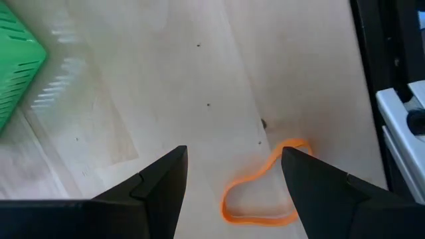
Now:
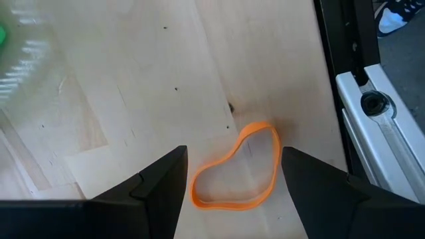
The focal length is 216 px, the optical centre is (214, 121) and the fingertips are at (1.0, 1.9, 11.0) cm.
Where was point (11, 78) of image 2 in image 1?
[49, 93]
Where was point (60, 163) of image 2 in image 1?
[93, 174]
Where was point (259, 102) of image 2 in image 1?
[294, 119]
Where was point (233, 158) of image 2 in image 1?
[266, 174]
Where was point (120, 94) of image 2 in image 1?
[152, 110]
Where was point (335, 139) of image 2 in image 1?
[374, 156]
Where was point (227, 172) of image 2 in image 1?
[259, 188]
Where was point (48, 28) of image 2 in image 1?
[84, 48]
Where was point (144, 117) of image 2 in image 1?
[175, 132]
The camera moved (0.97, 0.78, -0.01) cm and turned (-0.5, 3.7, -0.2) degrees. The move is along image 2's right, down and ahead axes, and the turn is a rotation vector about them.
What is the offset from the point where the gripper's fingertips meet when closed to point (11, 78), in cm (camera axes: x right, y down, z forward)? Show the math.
Same point in image 1: (49, 93)
Lens distortion: small
Without the rotation = (49, 93) rotated by (0.5, -3.7, 0.2) degrees = (26, 89)
Disparity in x = 26 - 11 = 15 px
Pixels from centre = 26 - 214 = -188 px
Depth = (focal length * move right - pixels from centre * move ahead) / disparity = (216 * 0.97 - (-188) * (-0.01)) / 15 = (209.52 - 1.88) / 15 = 207.64 / 15 = 13.8 cm
Right of the camera = (x - centre x) * depth / focal length = (11 - 214) * 13.8 / 216 = -13.0 cm
Down from the camera = (y - centre y) * depth / focal length = (78 - 121) * 13.8 / 216 = -2.7 cm
Offset = (right, down, depth) - fingertips = (-13.0, -2.7, 13.8) - (1.0, 1.9, 11.0) = (-14.0, -4.6, 2.8) cm
Between the fingers? no
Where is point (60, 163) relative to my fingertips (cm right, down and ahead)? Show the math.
Same point in image 1: (93, 174)
Lens distortion: small
Without the rotation = (93, 174) rotated by (0.5, -3.7, 0.2) degrees = (74, 174)
Disparity in x = 74 - 60 = 14 px
Pixels from centre = 74 - 214 = -140 px
Depth = (focal length * move right - pixels from centre * move ahead) / disparity = (216 * 0.97 - (-140) * (-0.01)) / 14 = (209.52 - 1.4) / 14 = 208.12 / 14 = 14.9 cm
Right of the camera = (x - centre x) * depth / focal length = (60 - 214) * 14.9 / 216 = -10.6 cm
Down from the camera = (y - centre y) * depth / focal length = (163 - 121) * 14.9 / 216 = 2.9 cm
Offset = (right, down, depth) - fingertips = (-10.6, 2.9, 14.9) - (1.0, 1.9, 11.0) = (-11.6, 1.0, 3.9) cm
Between the fingers? no
